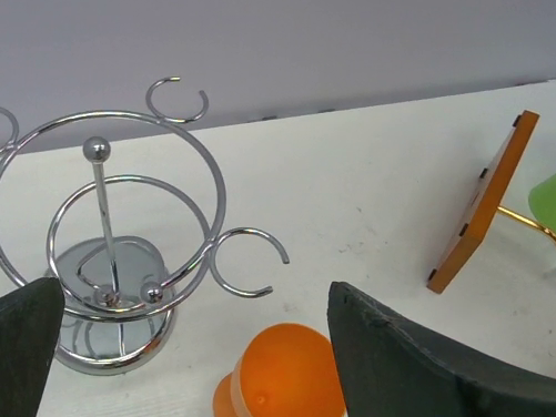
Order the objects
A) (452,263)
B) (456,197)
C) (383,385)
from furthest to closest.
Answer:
(456,197), (452,263), (383,385)

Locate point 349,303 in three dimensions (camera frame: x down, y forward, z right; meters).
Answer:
(0.025, 0.127, 0.018)

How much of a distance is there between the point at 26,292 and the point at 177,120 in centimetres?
23.8

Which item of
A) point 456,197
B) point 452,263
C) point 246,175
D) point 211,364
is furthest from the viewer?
point 456,197

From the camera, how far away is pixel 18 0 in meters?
0.390

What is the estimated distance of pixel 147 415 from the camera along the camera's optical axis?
1.479ft

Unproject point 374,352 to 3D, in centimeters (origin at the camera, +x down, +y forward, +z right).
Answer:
(3.2, 10.7, 2.1)

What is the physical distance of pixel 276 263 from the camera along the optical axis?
570mm

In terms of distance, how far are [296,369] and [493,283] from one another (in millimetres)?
375

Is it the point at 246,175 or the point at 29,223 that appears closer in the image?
the point at 29,223

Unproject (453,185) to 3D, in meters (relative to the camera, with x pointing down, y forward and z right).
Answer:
(-0.030, 0.696, 0.236)

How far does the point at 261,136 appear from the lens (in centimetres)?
65.6

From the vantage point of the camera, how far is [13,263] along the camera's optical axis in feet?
1.593

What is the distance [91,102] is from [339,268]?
34.8 cm

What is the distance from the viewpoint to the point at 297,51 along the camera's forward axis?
585mm

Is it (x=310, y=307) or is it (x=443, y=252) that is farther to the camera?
(x=443, y=252)

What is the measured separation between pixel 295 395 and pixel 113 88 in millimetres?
379

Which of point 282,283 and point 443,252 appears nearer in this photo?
point 282,283

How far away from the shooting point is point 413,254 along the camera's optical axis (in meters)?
0.625

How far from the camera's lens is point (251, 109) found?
65.3cm

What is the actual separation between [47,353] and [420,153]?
0.651m

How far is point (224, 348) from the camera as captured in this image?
50.5 cm

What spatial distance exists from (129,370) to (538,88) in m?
0.769
